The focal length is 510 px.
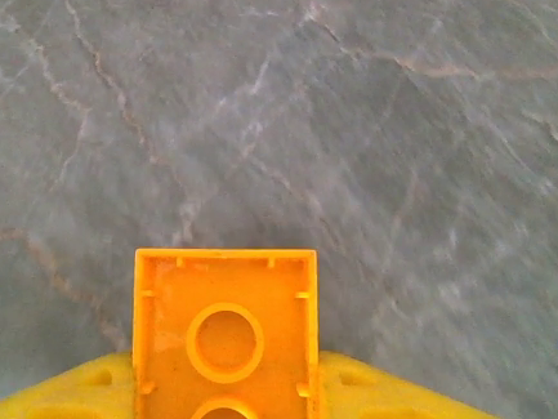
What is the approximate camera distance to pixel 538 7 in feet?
0.393

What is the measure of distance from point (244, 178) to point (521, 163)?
6.1 centimetres

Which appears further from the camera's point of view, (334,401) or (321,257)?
(321,257)

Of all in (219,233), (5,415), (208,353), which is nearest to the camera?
(5,415)

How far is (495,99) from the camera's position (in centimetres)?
11.6

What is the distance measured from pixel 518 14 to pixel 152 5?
8.5 centimetres

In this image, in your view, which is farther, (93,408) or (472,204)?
(472,204)

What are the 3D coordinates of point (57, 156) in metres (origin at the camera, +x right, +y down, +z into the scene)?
(-0.050, -0.012, 0.108)

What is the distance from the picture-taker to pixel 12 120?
109mm

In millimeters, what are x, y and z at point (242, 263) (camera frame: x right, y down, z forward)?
(-7, 10, 91)

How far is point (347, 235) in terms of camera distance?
0.110m

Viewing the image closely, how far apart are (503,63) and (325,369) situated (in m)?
0.080

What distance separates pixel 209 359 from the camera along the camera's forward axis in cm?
8.7

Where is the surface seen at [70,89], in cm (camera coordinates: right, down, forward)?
(-4.8, -2.8, 11.1)

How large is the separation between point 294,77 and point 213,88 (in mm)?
19

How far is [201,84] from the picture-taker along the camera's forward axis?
113 millimetres

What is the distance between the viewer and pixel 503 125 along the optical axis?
11.6 centimetres

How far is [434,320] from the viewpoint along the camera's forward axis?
109 millimetres

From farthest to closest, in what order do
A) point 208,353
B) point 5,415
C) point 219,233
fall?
point 219,233
point 208,353
point 5,415

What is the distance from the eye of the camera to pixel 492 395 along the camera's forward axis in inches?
4.25

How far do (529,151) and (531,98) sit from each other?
12mm

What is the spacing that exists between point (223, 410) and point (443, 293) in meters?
0.052

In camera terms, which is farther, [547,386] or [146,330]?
[547,386]
